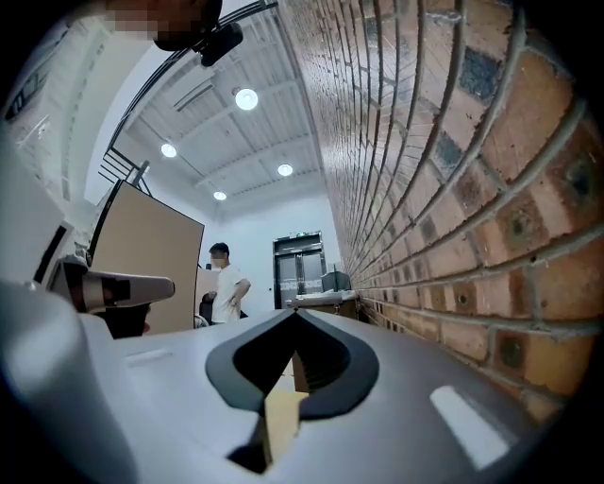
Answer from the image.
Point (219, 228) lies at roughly 6.03 m from the camera.
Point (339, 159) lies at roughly 0.98 m from the camera.
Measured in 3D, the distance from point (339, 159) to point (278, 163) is 4.90 m.
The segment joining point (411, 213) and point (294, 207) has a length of 5.37 m.
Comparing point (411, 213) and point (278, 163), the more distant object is point (278, 163).
